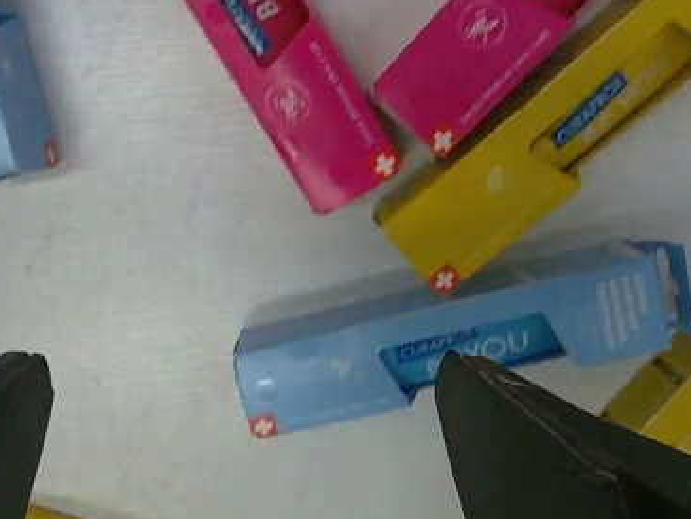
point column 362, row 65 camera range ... 0.294 meters
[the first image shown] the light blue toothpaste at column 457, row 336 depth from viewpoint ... 0.289 meters
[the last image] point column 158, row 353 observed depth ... 0.318 meters
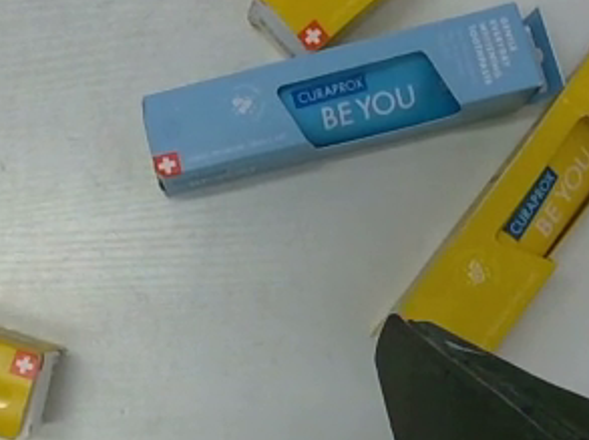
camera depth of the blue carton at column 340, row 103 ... 0.334 meters
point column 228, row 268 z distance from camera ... 0.346 meters
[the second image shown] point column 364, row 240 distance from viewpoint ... 0.352 meters
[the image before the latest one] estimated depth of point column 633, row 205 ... 0.308 meters
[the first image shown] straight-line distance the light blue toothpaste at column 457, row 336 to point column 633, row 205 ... 0.088 meters
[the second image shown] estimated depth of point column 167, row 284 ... 0.343 meters
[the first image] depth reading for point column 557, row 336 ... 0.282 meters
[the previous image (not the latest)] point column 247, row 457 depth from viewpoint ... 0.329 meters
